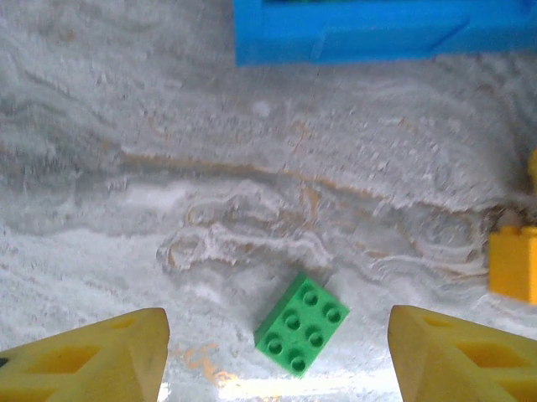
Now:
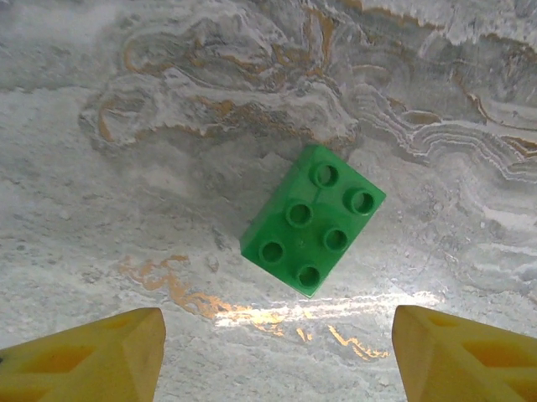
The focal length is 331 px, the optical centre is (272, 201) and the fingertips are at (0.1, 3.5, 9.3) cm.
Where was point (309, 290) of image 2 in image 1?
[299, 373]
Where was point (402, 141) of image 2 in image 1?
[364, 270]
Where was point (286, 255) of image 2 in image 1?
[284, 348]
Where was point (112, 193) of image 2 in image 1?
[172, 301]
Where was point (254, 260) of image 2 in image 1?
[262, 349]
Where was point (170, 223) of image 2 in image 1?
[208, 321]
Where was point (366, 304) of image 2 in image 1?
[341, 385]
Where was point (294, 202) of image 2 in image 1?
[289, 313]
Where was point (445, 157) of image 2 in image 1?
[395, 280]
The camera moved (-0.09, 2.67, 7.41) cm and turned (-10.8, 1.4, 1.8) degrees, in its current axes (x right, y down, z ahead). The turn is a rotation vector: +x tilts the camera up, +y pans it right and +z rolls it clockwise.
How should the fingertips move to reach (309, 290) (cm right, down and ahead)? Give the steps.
Match in image 1: (299, 373)
Lens distortion: small, but the point shifts too little to triangulate reliably
Depth ~ 12.0 cm
Right of the camera = (x - centre x) * depth / focal length = (309 - 272) * 12.0 / 331 = 1.3 cm
Down from the camera = (y - centre y) * depth / focal length = (290 - 201) * 12.0 / 331 = 3.2 cm
Offset = (right, down, depth) - fingertips = (1.3, 3.2, 12.0) - (0.1, 3.5, 9.3) = (1.2, -0.3, 2.7) cm
Would the fingertips close on that exact spot? no
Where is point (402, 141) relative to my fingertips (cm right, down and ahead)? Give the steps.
Match in image 1: (364, 270)
Lens distortion: small
With the camera's turn undone = (364, 270) rotated by (10.8, -1.4, -1.8) degrees = (355, 204)
Parallax in y = 204 - 141 = 63 px
Pixels from centre = 204 - 201 = 3 px
Depth = (focal length * move down - pixels from centre * move ahead) / parallax = (331 * 2.67 - 3 * 7.41) / 63 = (883.77 - 22.23) / 63 = 861.54 / 63 = 13.7 cm
Right of the camera = (x - centre x) * depth / focal length = (402 - 272) * 13.7 / 331 = 5.4 cm
Down from the camera = (y - centre y) * depth / focal length = (141 - 201) * 13.7 / 331 = -2.5 cm
Offset = (right, down, depth) - fingertips = (5.4, -2.5, 13.7) - (0.1, 3.5, 9.3) = (5.3, -6.0, 4.4) cm
Would the fingertips close on that exact spot? no
